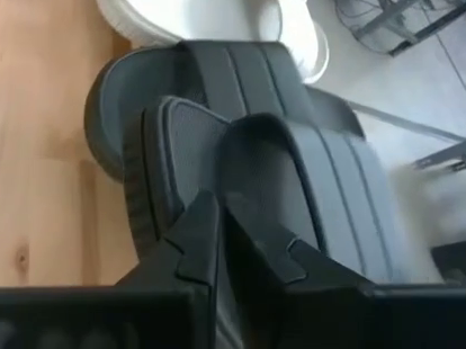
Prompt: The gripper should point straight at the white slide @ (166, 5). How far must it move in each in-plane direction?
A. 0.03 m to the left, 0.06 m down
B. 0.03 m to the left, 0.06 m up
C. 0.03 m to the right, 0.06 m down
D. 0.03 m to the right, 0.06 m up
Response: B. 0.03 m to the left, 0.06 m up

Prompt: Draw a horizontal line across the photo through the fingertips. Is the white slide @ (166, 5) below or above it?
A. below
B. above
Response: B. above

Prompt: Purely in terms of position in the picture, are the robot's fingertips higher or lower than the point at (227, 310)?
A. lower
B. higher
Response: B. higher

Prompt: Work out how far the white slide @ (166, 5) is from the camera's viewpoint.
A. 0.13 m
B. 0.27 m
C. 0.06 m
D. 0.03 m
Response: B. 0.27 m

